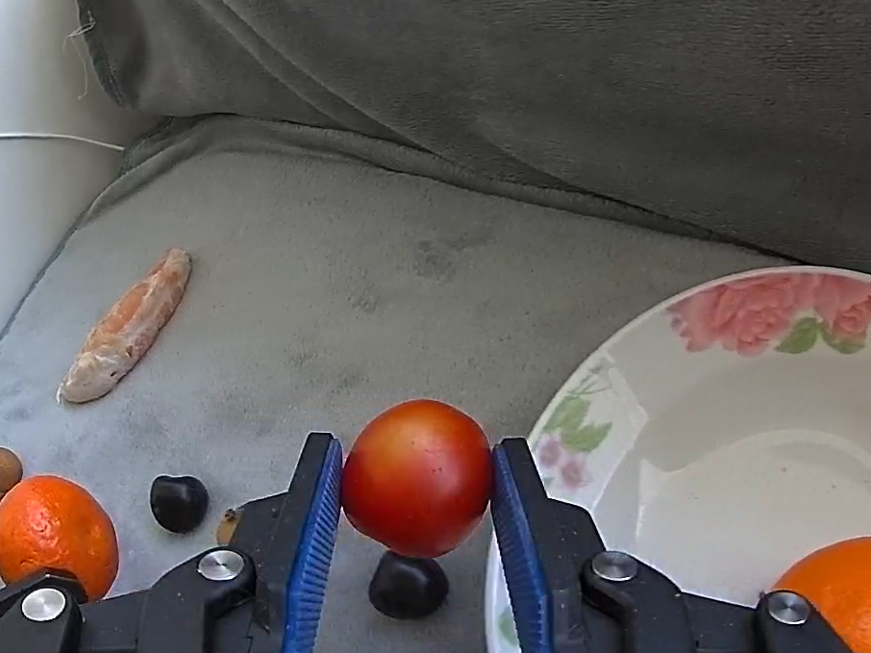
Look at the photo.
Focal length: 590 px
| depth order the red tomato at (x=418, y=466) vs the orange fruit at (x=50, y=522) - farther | the orange fruit |
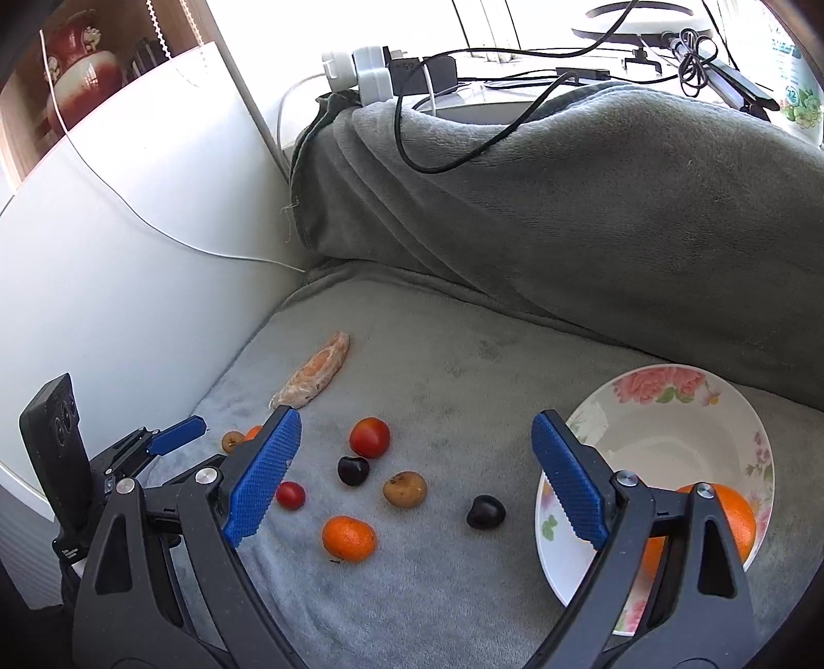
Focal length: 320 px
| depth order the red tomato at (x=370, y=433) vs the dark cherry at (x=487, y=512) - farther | the red tomato |
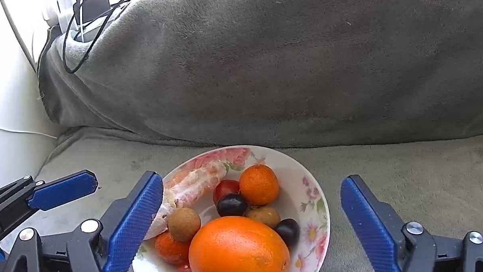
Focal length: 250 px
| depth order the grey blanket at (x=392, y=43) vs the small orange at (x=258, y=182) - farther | the small orange |
